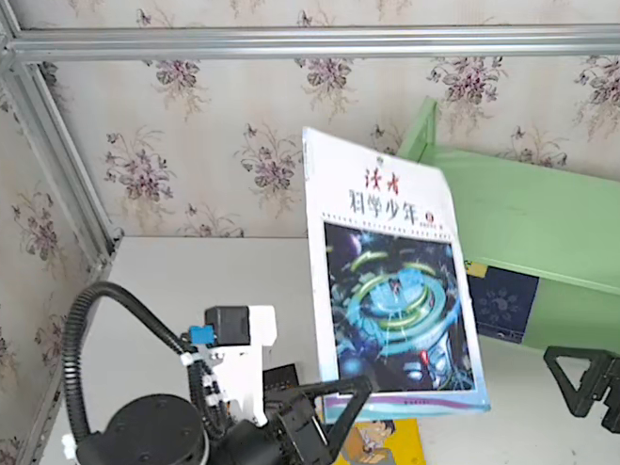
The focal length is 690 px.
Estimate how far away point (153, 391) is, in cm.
43.1
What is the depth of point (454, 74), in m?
1.083
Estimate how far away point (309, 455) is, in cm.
49.9
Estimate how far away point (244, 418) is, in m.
0.520
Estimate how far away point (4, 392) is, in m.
0.981
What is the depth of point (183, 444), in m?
0.406
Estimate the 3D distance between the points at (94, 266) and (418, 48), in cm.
69.4
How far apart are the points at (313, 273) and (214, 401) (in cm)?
14.0
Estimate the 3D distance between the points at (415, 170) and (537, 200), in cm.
25.6
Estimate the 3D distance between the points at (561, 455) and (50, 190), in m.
0.901
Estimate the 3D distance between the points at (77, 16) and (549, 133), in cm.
74.7
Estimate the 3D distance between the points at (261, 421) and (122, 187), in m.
0.854
